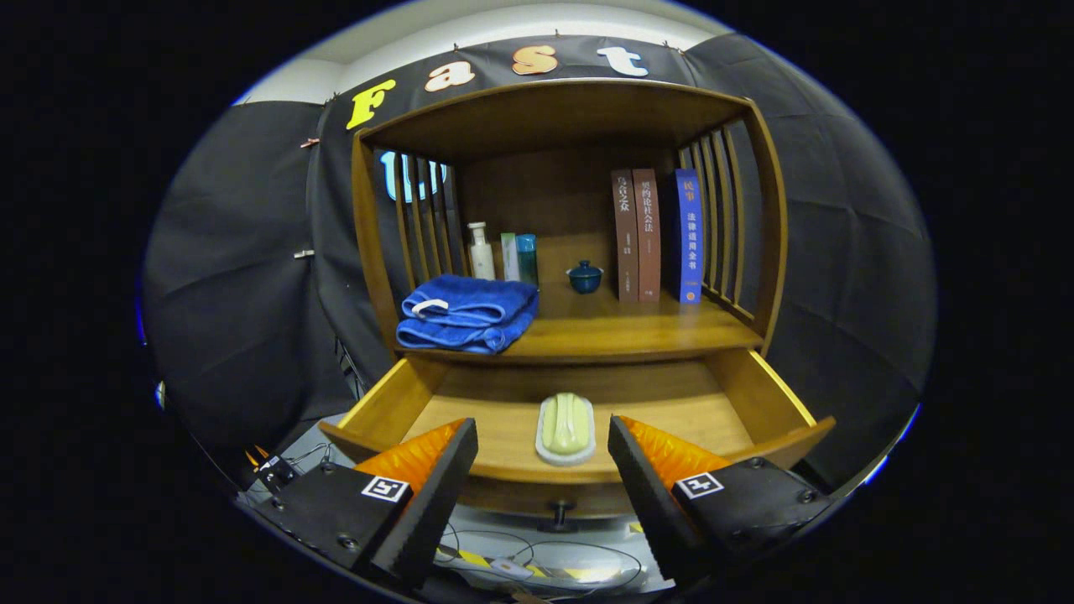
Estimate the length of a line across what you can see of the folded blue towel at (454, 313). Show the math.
Real size ≈ 19.8 cm
Edge pixels: (401, 309), (533, 320)
Size in pixels = sqrt((533 - 401)^2 + (320 - 309)^2) = 132 px
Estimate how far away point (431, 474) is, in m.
0.082
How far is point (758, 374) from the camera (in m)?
0.255
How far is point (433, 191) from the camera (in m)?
0.508
